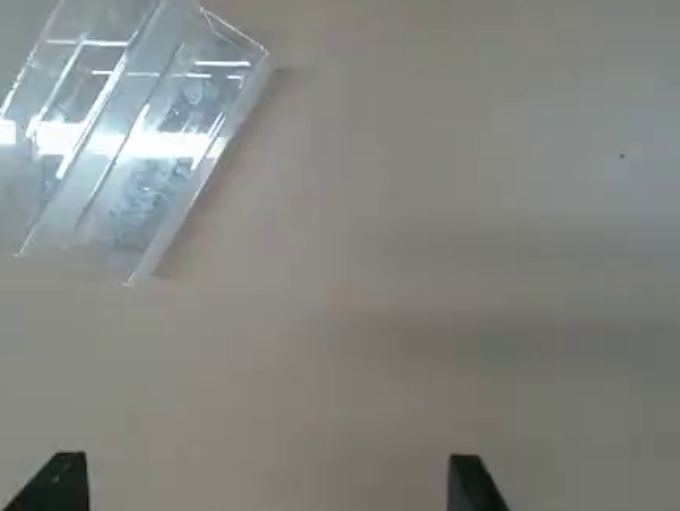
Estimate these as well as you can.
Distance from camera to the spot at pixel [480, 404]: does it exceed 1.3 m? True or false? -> False
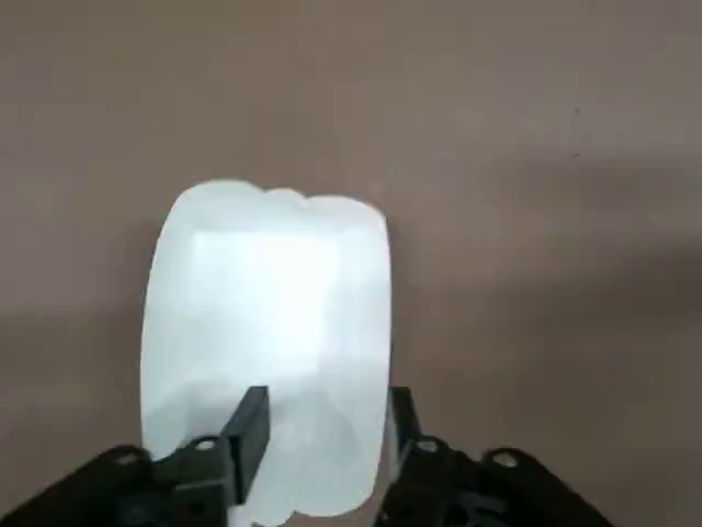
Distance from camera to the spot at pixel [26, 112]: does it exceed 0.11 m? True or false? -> True
